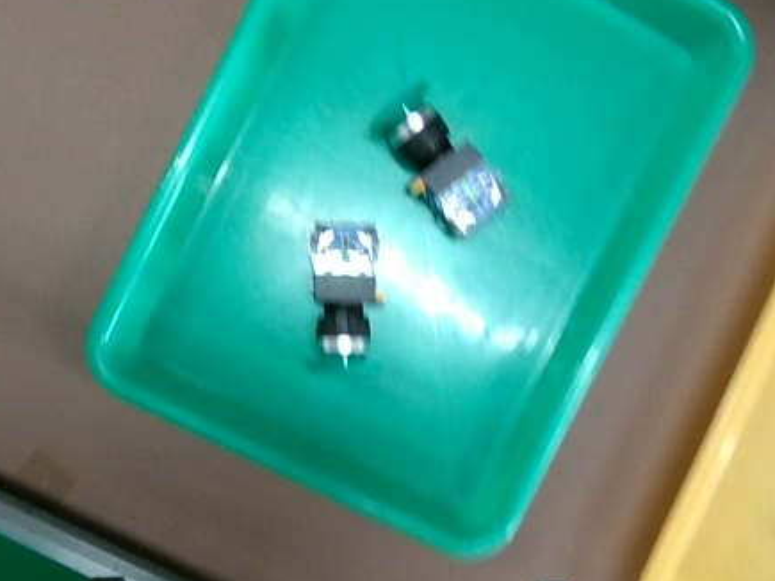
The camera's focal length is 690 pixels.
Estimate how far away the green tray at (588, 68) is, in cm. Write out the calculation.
True size ≈ 25.1 cm
Edge pixels: (210, 87), (633, 297)
Size in pixels = √((633 − 210)² + (297 − 87)²) = 472 px
Distance = focal length × true size / size in pixels = 690 × 25.1 / 472 = 36.7 cm
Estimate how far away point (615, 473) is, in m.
0.406
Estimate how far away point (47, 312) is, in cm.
37.9
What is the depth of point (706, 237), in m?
0.400
